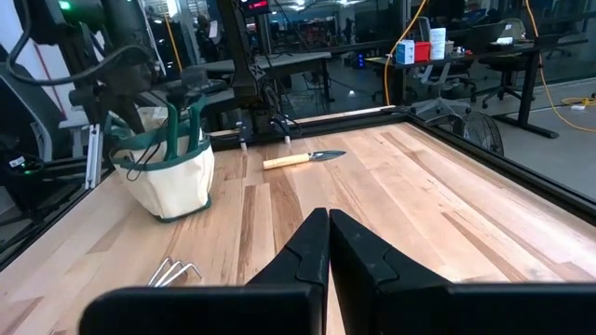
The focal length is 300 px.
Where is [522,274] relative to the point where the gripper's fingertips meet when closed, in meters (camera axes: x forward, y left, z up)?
(0.183, -0.205, -0.084)

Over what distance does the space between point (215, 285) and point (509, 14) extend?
3.617 m

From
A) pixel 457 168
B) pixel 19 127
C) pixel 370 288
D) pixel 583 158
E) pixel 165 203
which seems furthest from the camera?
pixel 583 158

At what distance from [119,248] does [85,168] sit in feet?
1.401

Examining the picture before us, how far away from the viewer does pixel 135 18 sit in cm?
40.1

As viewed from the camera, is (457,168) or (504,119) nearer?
(457,168)

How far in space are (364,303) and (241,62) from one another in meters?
0.666

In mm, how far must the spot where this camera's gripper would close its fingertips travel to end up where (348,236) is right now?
29

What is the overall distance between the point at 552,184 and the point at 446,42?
95.39 inches

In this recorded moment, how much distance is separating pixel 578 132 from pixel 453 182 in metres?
3.001

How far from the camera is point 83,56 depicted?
2.003 ft

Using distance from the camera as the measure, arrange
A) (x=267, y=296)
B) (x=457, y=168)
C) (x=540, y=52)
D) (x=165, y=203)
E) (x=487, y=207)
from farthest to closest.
(x=540, y=52) → (x=457, y=168) → (x=165, y=203) → (x=487, y=207) → (x=267, y=296)

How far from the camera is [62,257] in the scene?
411 millimetres

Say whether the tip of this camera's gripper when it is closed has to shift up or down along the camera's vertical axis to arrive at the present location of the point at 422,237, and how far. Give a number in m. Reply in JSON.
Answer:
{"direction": "down", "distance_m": 0.064}

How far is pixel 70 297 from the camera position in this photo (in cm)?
33.9

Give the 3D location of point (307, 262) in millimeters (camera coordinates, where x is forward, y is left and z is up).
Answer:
(66, -1, -20)

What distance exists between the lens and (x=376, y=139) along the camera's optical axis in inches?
27.06

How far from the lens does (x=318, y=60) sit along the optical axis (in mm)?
1472

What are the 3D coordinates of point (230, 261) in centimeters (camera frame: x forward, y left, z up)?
(36.5, 8.7, -11.3)

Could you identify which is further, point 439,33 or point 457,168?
point 439,33

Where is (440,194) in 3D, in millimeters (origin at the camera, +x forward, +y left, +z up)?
(441, -203, -38)

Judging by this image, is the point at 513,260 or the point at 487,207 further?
the point at 487,207

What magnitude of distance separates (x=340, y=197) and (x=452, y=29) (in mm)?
2911

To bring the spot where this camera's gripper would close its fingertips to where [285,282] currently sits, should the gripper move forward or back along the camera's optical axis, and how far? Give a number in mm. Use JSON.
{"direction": "back", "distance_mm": 51}

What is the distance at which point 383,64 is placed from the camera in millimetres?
2735

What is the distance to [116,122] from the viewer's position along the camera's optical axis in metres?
0.439

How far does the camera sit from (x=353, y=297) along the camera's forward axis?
73 millimetres
